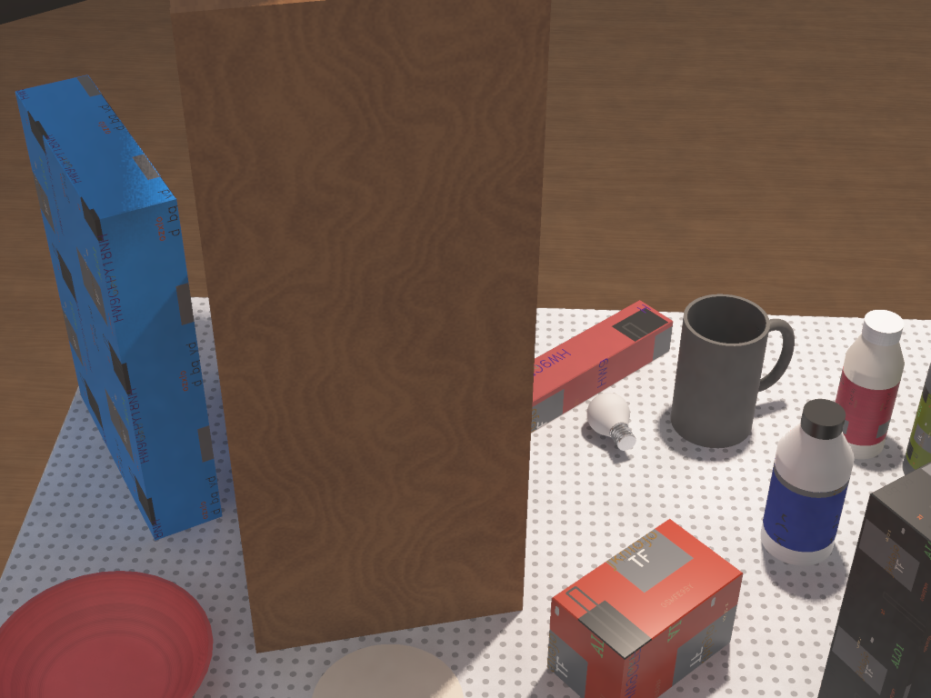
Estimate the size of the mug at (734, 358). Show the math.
Real span ≈ 12.4 cm
Edges: (723, 447), (742, 298)
Span in the image = √((742 − 723)² + (447 − 298)²) = 150 px
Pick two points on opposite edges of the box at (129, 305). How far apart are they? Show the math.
Real span ≈ 35.1 cm
Edges: (80, 76), (179, 531)
Span in the image = √((179 − 80)² + (531 − 76)²) = 466 px
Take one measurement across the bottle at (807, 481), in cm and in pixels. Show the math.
Real span ≈ 5.3 cm
Edges: (772, 474), (846, 489)
Span in the image = √((846 − 772)² + (489 − 474)²) = 76 px
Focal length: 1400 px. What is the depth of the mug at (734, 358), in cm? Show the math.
Distance = focal length × real span ÷ span in the image = 1400 × 12.4 ÷ 150 = 115.7 cm
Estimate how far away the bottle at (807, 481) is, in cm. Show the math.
Distance = focal length × real span ÷ span in the image = 1400 × 5.3 ÷ 76 = 97.6 cm
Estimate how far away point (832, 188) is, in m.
2.65
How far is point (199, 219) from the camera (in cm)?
76.6
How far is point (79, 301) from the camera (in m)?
1.05
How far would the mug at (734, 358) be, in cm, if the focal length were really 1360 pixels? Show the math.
Distance = focal length × real span ÷ span in the image = 1360 × 12.4 ÷ 150 = 112.4 cm
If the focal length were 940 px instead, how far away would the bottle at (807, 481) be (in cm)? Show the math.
Distance = focal length × real span ÷ span in the image = 940 × 5.3 ÷ 76 = 65.6 cm
